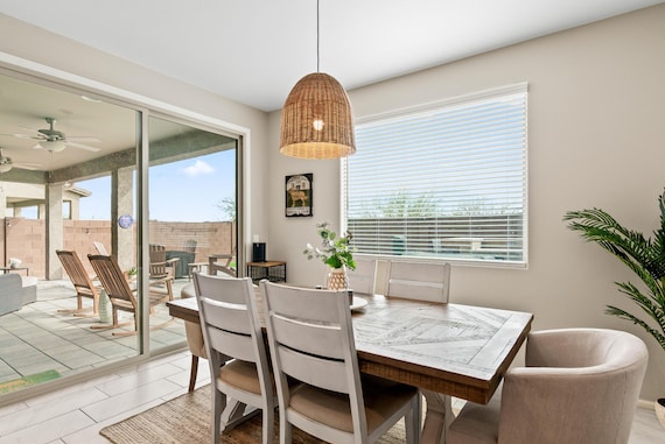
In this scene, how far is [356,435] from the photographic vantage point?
1314 millimetres

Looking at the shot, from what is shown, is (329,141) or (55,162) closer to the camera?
(329,141)

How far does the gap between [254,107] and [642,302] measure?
4.06 metres

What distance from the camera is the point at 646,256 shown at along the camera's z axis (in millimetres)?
2087

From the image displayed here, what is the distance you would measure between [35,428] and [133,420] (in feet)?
1.85

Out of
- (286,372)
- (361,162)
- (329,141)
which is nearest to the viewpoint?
(286,372)

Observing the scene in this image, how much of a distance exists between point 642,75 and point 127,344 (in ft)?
14.8

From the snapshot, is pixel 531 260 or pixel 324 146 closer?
pixel 324 146

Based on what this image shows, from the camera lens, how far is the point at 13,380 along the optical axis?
2490mm

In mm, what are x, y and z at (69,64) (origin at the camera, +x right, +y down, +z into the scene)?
(-2019, -1206, 2757)

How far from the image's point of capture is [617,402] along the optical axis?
1.08 meters

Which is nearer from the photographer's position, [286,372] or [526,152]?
[286,372]

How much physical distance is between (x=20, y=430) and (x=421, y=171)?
3482 millimetres

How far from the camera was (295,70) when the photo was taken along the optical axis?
10.9 ft

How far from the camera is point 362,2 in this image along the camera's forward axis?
2339mm

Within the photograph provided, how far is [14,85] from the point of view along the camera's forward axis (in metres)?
2.54

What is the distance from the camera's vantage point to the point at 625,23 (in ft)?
8.08

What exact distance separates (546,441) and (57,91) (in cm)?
366

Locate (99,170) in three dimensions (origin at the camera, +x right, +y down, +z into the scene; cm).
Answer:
(-199, -44, 304)

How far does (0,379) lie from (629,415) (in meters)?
3.56

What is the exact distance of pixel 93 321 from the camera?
2.99 m

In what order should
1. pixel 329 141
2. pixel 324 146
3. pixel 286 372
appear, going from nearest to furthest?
pixel 286 372
pixel 329 141
pixel 324 146

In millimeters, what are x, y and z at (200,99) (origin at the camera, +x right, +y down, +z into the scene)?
(-1380, -1274, 3728)
